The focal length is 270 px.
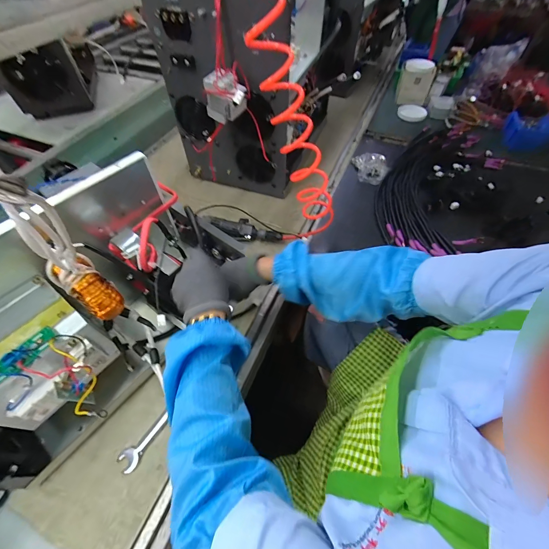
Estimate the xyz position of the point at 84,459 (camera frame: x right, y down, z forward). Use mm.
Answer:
(-312, 303, 450)

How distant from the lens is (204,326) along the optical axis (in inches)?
14.02

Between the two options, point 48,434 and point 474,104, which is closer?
point 48,434

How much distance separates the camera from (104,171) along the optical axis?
1.398 ft

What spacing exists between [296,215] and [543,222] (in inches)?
24.03

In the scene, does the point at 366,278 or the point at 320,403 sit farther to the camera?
the point at 320,403

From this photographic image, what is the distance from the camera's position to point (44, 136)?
1088 millimetres

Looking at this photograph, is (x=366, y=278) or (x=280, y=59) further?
(x=280, y=59)

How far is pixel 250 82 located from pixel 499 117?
2.896ft

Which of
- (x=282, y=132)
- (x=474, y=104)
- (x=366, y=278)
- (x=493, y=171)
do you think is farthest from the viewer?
(x=474, y=104)

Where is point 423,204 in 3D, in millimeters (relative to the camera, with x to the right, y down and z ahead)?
(399, -186, 733)

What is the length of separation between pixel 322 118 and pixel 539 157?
0.694m

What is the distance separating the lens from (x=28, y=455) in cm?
41.5

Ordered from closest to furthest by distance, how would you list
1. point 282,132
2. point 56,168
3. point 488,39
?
point 56,168 < point 282,132 < point 488,39

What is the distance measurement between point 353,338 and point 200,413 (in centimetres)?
34.9

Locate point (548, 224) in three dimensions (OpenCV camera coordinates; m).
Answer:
(0.683, -0.126, 0.686)

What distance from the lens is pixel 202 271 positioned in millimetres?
434

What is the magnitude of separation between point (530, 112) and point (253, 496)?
1.398m

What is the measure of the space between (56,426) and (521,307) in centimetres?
67.6

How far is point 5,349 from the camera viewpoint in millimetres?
365

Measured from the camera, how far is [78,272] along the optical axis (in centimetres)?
36.3

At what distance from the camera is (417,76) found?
970mm

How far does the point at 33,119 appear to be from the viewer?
1139 mm
